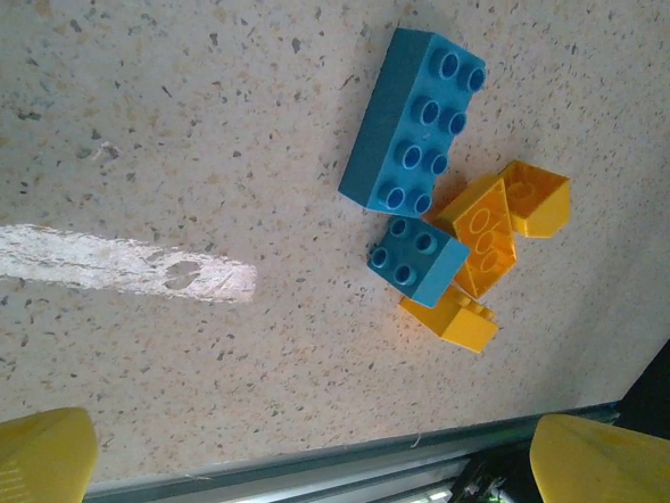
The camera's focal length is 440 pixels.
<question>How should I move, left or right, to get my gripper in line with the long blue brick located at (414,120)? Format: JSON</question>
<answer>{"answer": "right"}</answer>
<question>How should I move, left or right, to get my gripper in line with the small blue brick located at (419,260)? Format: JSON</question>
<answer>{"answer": "right"}</answer>
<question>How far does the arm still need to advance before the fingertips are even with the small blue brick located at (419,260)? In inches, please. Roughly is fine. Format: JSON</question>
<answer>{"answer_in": 4}</answer>
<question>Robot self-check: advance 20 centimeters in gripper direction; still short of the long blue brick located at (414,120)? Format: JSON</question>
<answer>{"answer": false}</answer>
